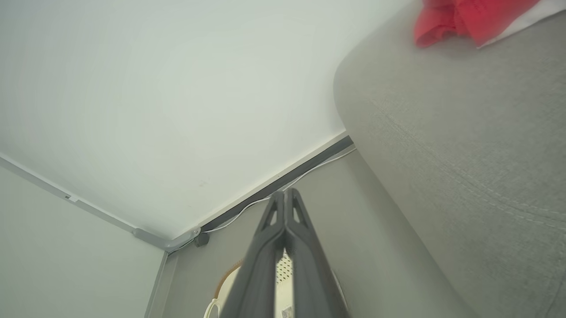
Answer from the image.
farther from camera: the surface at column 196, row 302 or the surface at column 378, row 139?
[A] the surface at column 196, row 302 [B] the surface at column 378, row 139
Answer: [A] the surface at column 196, row 302
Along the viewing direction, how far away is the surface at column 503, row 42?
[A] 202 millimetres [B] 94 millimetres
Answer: [A] 202 millimetres
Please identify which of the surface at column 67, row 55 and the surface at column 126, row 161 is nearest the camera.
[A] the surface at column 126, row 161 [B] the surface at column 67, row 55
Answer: [B] the surface at column 67, row 55
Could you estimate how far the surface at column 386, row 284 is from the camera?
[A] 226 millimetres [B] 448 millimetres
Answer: [B] 448 millimetres
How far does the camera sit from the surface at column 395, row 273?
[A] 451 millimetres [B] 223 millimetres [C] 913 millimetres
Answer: [A] 451 millimetres
